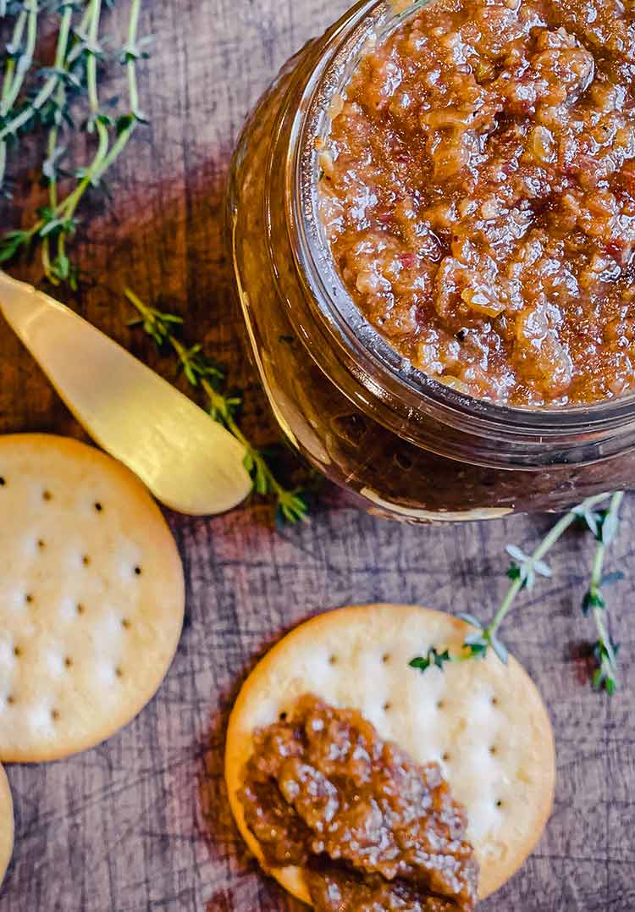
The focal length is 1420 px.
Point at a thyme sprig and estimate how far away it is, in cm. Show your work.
Location: (219, 405)
Edge pixels: (128, 288), (301, 520)
Span in pixels = sqrt((301 - 128)^2 + (520 - 288)^2) = 289 px
Actual span: about 5.3 cm
Distance from the camera = focal length * actual span / span in pixels = 1420 * 5.3 / 289 = 26.0 cm
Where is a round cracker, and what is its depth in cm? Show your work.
Location: (414, 717)
Edge pixels: (267, 654), (554, 785)
Span in pixels = sqrt((554 - 267)^2 + (785 - 654)^2) = 315 px
Actual span: about 5.9 cm
Distance from the camera = focal length * actual span / span in pixels = 1420 * 5.9 / 315 = 26.6 cm
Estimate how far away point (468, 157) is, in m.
0.202
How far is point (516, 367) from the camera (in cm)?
20.1
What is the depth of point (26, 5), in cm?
25.5
